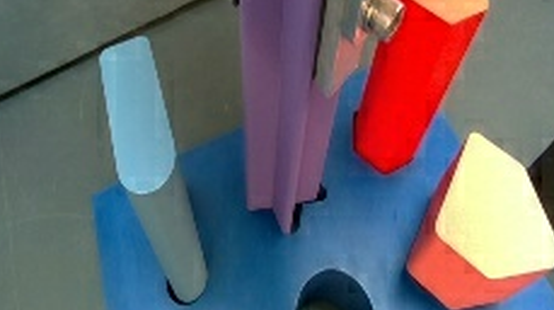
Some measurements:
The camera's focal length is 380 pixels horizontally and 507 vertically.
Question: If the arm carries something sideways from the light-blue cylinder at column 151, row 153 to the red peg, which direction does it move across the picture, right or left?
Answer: right

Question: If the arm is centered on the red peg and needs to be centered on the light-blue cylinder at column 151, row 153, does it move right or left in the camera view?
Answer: left

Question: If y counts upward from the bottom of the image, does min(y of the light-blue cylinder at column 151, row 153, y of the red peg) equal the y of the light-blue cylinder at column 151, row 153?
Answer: yes

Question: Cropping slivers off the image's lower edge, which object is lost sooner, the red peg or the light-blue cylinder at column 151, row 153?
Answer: the light-blue cylinder

